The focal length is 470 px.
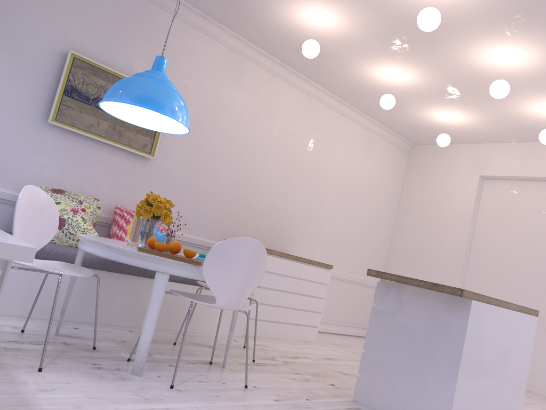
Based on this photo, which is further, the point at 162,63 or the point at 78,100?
the point at 78,100

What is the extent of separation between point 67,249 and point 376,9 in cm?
306

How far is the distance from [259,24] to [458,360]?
348cm

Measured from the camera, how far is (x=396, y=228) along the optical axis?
7.06 metres

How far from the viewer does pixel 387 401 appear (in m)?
2.90

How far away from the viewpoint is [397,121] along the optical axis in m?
6.38

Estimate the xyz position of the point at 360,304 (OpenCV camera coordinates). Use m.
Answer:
(1.23, 1.40, 6.70)

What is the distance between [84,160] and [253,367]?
2.25 metres

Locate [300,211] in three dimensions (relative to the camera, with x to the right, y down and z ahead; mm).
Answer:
(343, 75, 5801)

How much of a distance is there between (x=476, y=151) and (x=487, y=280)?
1.73 m

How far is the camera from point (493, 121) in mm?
5586

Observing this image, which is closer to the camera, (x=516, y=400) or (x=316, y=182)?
(x=516, y=400)

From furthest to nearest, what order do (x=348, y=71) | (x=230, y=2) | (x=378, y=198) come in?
(x=378, y=198) > (x=348, y=71) > (x=230, y=2)

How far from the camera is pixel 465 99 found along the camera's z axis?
5.17 metres

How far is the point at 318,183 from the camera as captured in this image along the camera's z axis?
19.6ft

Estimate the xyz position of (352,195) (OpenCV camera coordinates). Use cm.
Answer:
(108, -13, 642)

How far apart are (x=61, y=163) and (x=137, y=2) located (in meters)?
1.61

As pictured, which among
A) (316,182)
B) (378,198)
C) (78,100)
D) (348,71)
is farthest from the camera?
(378,198)

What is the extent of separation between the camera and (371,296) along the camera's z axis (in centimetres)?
687

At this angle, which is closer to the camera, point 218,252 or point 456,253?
point 218,252

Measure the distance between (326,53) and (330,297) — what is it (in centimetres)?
313

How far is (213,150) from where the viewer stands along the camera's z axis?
491 cm

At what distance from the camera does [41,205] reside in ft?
8.87
